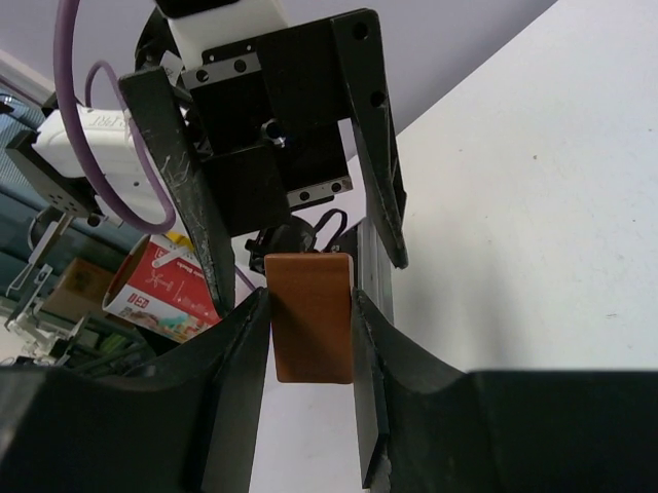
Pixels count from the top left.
viewer distance to pixel (369, 456):
0.084 metres
pixel (598, 337) depth (from camera):
0.290 metres
Euclidean distance pixel (280, 237) to pixel (282, 99):
0.284 metres
